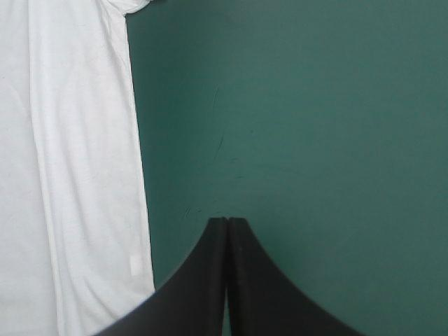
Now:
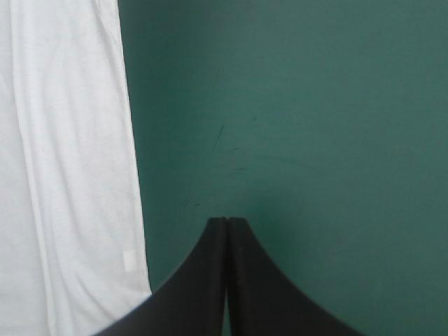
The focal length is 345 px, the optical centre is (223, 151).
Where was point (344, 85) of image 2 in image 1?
[332, 101]
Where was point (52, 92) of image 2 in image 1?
[65, 110]
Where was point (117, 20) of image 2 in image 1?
[126, 45]
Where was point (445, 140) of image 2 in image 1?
[425, 148]
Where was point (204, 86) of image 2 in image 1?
[205, 103]
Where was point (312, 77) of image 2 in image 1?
[303, 94]
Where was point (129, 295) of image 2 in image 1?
[135, 298]
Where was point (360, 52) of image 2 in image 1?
[346, 71]
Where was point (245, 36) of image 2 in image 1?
[242, 58]
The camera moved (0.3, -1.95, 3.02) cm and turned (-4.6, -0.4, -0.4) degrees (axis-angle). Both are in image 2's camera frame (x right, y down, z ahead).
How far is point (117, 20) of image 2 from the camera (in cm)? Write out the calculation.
Match in image 1: (126, 45)
Lens distortion: small
With the camera's turn undone = (126, 45) rotated by (4.6, 0.4, 0.4) degrees = (127, 13)
Disparity in x = 127 - 117 = 10 px
Pixels from centre = 127 - 223 = -96 px
Depth = (focal length * move right - pixels from centre * move ahead) / disparity = (345 * 0.3 - (-96) * 3.02) / 10 = (103.5 - (-289.92)) / 10 = 393.42 / 10 = 39.3 cm
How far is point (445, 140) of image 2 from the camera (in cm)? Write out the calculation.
Match in image 1: (425, 148)
Lens distortion: small
With the camera's turn undone = (425, 148) rotated by (4.6, 0.4, 0.4) degrees = (429, 122)
Disparity in y = 122 - 140 = -18 px
Pixels from centre = 122 - 151 = -29 px
Depth = (focal length * move down - pixels from centre * move ahead) / disparity = (345 * (-1.95) - (-29) * 3.02) / (-18) = (-672.75 - (-87.58)) / (-18) = -585.17 / (-18) = 32.5 cm
